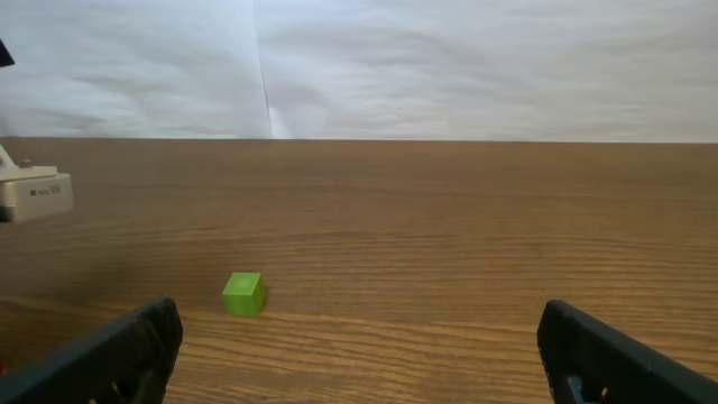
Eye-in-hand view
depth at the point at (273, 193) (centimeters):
49.8
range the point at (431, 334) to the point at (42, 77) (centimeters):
78.2
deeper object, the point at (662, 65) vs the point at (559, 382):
point at (662, 65)
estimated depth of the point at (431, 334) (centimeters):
29.5
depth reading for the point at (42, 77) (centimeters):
64.5
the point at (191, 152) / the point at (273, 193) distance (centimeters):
22.4
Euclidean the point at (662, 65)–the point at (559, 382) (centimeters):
63.3
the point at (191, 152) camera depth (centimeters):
62.5
